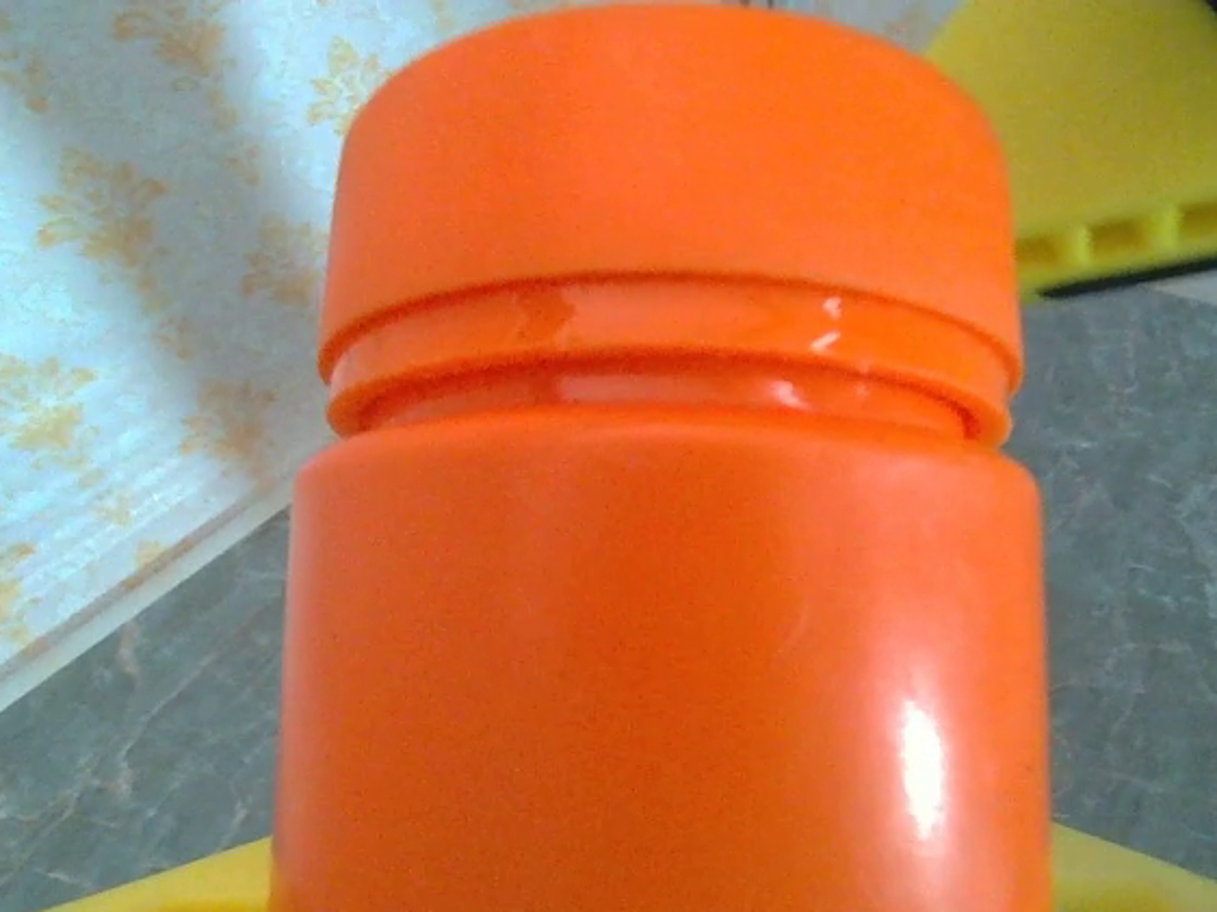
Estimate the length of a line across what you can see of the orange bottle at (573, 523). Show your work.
Actual size ≈ 5.3 cm
Edges: (293, 523), (1038, 523)
Size in pixels = 1038 − 293 = 745 px
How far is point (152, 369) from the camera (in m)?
0.430
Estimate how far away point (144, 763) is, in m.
0.369
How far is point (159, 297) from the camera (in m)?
0.418
